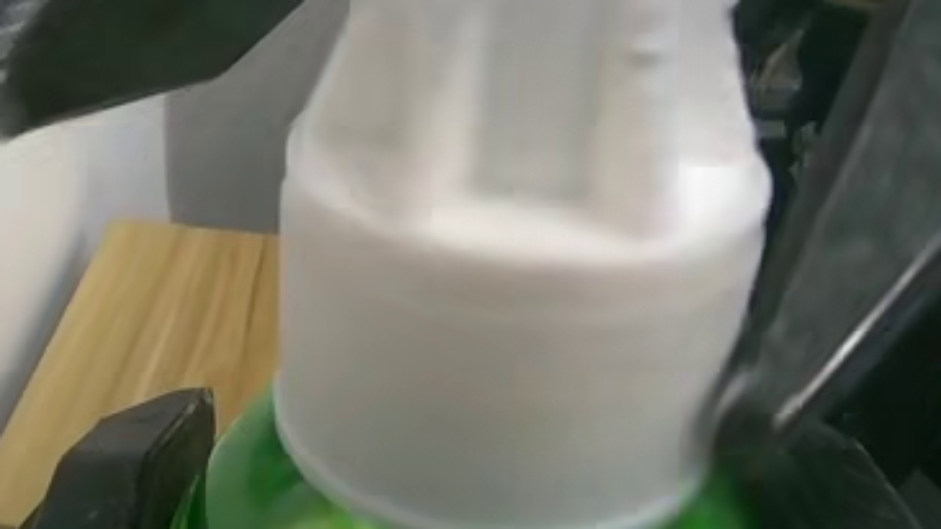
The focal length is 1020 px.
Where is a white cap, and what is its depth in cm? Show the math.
Pixel: (523, 201)
Edge pixels: (301, 125), (751, 142)
Apparent size = √((751 - 301)² + (142 - 125)²) = 450 px
Physical size ≈ 2.5 cm
Distance from the camera = focal length · physical size / apparent size = 1020 · 2.5 / 450 = 5.7 cm
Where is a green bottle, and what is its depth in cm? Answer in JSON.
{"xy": [489, 291], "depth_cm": 5.2}
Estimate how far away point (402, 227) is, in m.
0.05
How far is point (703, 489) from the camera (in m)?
0.06
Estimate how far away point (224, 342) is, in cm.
48.3
